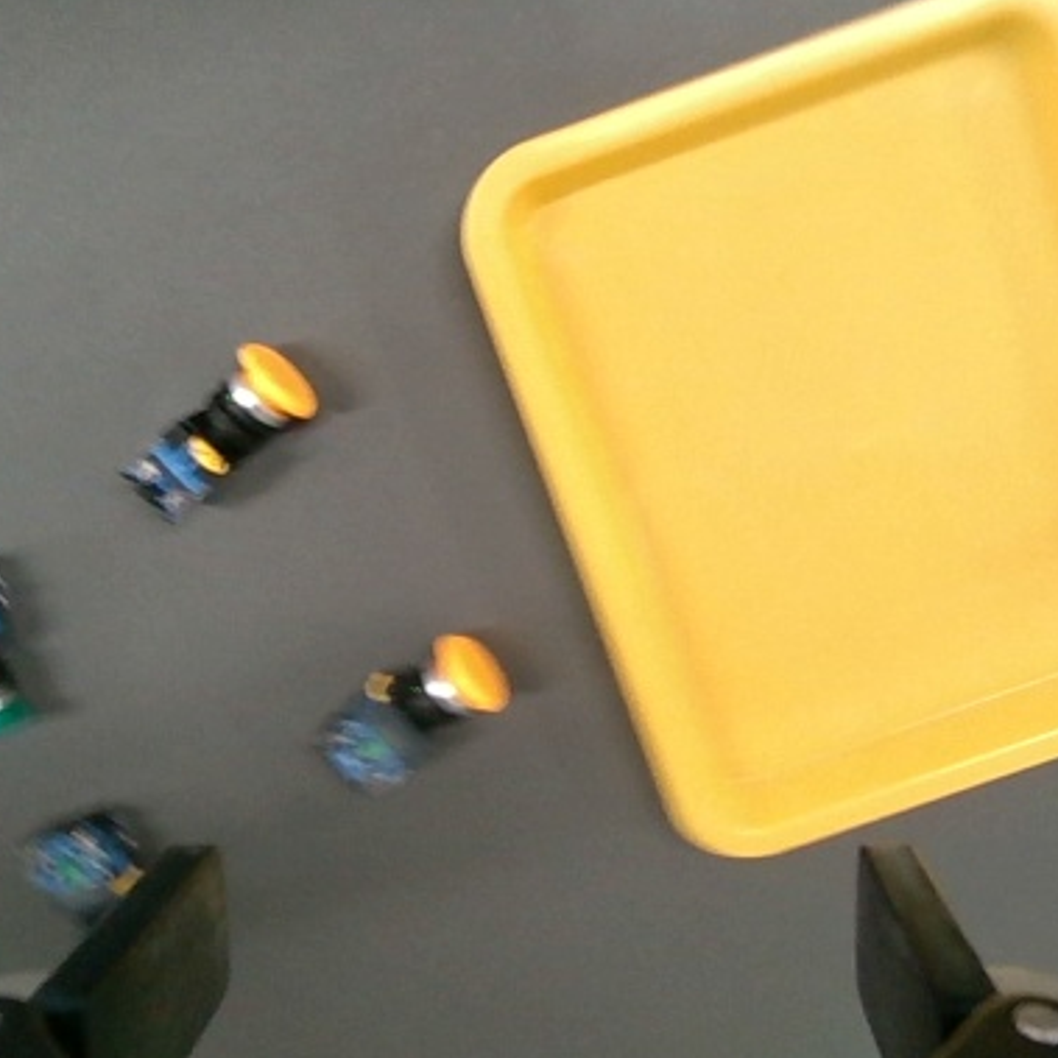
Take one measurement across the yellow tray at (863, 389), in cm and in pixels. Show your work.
Actual span: about 33.1 cm
Edges: (753, 60), (1013, 771)
Apparent span = sqrt((1013 - 753)^2 + (771 - 60)^2) = 757 px
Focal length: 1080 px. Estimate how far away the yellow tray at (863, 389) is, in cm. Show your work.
Depth = focal length * actual span / apparent span = 1080 * 33.1 / 757 = 47.2 cm
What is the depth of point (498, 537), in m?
0.493
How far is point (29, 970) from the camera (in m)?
0.537
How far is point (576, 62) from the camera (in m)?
0.445
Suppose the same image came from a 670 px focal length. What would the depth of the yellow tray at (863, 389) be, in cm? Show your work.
Depth = focal length * actual span / apparent span = 670 * 33.1 / 757 = 29.3 cm
